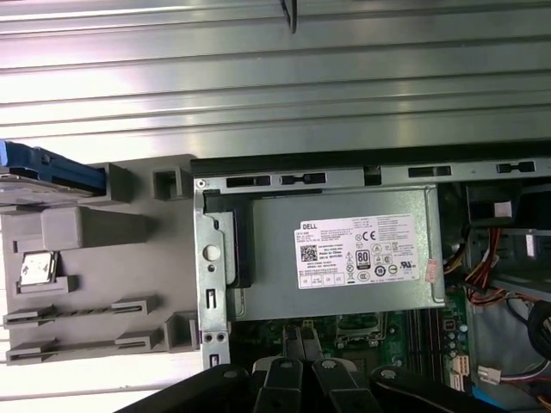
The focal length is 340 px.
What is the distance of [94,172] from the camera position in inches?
12.40

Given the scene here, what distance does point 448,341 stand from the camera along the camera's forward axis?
1.145 ft

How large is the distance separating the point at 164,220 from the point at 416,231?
0.258 meters

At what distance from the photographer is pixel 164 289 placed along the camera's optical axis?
1.196 ft

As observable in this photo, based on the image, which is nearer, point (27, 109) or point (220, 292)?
point (220, 292)

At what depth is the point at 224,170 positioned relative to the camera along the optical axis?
0.207 meters

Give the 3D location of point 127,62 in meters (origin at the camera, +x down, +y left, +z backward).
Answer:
(-0.168, 0.167, -0.380)

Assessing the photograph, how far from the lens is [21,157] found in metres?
0.220

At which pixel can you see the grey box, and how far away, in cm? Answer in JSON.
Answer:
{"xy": [362, 259], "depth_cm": 21.6}

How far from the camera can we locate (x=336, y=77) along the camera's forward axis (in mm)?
383

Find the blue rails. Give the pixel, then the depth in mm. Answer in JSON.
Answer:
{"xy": [70, 168], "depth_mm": 277}

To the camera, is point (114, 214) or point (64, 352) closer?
point (114, 214)

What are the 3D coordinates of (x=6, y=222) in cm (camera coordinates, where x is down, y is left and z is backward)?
(1.2, 29.3, -36.6)

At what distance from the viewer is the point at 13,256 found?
14.31 inches

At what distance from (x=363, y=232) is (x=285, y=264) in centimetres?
5.4

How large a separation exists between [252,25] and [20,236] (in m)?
0.342

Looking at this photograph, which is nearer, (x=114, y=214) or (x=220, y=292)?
(x=220, y=292)

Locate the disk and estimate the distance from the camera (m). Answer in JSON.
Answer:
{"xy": [39, 181], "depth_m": 0.246}

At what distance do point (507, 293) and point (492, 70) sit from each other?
0.249 metres

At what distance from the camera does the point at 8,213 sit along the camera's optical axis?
1.135 ft
